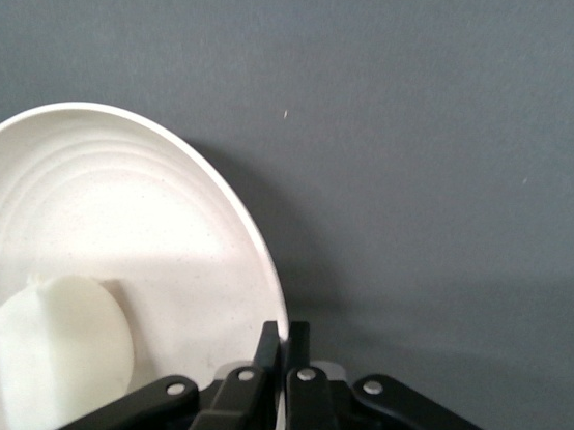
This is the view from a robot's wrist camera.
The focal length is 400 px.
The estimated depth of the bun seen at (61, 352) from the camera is 184 mm.
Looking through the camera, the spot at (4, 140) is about 178 mm away.
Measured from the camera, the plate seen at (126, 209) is 190 mm away.
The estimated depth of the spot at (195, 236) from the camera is 181 mm.
